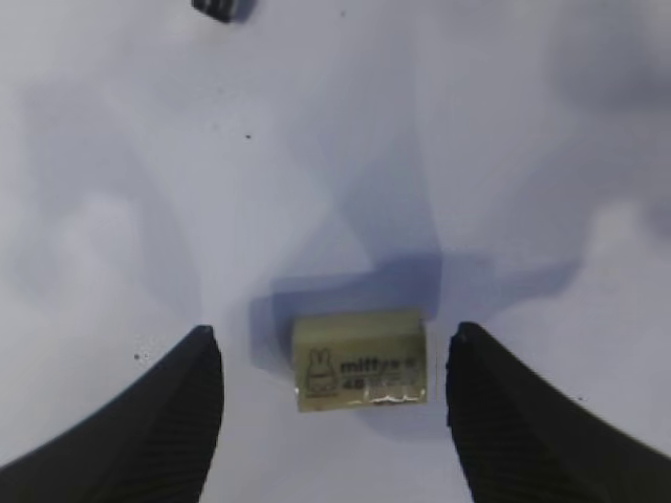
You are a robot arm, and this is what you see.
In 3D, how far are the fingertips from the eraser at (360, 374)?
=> I estimate 1.1 centimeters.
